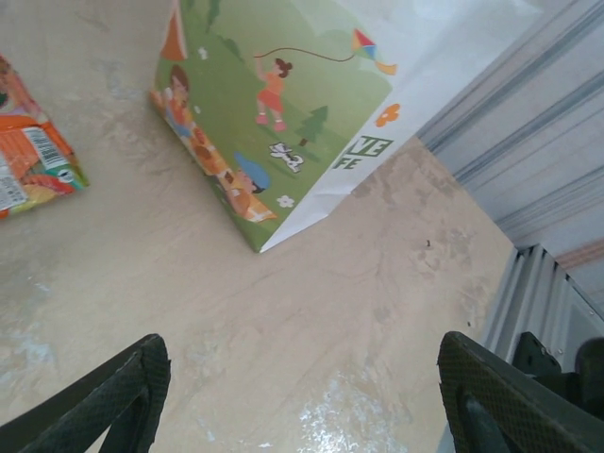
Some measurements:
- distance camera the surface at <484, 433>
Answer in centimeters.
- That's 7.9 centimeters.
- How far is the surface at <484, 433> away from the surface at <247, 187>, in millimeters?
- Roughly 247 millimeters.
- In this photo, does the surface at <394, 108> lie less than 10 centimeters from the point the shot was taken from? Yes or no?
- no
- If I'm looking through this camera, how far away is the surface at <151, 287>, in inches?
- It's 11.6 inches away.
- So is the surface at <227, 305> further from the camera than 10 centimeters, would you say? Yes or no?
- yes
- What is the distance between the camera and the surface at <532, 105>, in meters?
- 0.552 meters or so.
